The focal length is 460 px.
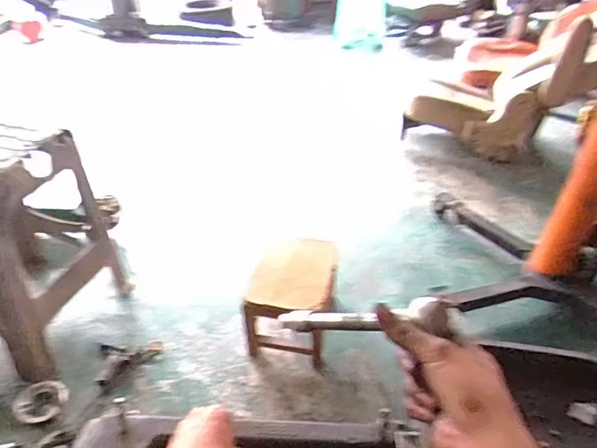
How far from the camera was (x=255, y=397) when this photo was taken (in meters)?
1.325

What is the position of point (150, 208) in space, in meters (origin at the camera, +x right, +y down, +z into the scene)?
(-0.910, -0.094, 2.768)

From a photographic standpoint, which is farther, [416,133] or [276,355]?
[416,133]

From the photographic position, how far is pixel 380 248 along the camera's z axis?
2138mm

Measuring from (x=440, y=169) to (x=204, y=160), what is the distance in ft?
4.441

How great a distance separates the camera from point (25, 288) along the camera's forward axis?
1203 millimetres

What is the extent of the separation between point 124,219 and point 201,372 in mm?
1658

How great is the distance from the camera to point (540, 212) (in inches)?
96.91

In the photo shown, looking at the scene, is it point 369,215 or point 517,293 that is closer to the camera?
point 517,293

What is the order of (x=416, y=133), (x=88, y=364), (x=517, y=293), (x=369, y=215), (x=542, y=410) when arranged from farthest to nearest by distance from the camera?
(x=416, y=133) > (x=369, y=215) > (x=517, y=293) > (x=542, y=410) > (x=88, y=364)

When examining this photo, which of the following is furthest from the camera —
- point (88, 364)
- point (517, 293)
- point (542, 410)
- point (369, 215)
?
point (369, 215)

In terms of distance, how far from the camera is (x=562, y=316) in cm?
184.1

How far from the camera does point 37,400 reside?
1235mm

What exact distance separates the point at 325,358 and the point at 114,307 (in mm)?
794

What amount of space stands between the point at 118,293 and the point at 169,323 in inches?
9.83

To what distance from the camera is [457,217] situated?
7.086 feet

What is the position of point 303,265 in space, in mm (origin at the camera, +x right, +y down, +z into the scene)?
(15, 131, 1482)

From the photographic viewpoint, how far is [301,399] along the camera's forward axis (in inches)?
50.46

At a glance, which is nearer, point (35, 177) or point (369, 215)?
point (35, 177)

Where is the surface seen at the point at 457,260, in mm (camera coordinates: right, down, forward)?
(634, 147, 1923)

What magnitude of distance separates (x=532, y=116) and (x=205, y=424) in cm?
245.2

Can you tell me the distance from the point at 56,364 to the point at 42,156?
0.621m

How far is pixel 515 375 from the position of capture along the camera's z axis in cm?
152.6
